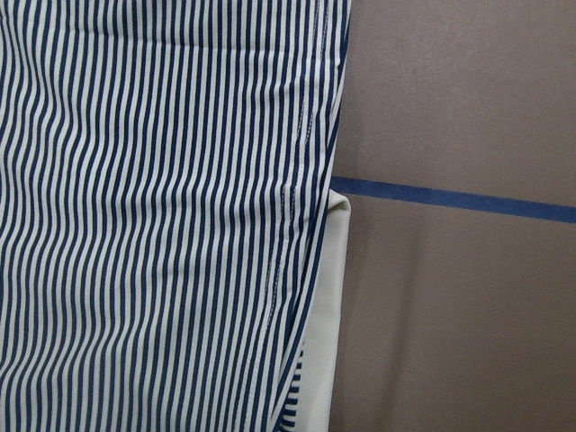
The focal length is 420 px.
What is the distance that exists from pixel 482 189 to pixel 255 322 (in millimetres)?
160

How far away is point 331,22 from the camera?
0.259m

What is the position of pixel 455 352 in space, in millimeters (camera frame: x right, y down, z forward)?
(100, 82, 248)

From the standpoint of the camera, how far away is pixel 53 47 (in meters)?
0.264

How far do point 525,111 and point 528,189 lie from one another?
4.9 centimetres

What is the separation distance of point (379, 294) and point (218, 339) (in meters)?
0.101

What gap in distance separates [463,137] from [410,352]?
0.135 meters

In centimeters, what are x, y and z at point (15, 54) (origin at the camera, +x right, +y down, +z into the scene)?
(-17.6, -10.3, 26.7)

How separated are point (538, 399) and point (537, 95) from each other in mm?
183

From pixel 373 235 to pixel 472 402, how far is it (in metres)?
0.115

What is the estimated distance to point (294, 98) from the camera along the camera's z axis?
10.14 inches

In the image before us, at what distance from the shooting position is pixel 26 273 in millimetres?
256

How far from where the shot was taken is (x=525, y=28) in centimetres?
26.0

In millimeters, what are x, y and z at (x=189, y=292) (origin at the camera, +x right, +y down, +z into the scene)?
(-60, 47, 252)

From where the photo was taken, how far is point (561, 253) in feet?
0.821

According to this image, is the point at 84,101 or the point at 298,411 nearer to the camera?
the point at 298,411

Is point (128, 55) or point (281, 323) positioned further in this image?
point (128, 55)

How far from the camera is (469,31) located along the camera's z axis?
0.857 ft

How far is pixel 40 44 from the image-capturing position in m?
0.265

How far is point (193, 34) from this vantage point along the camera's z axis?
265 mm
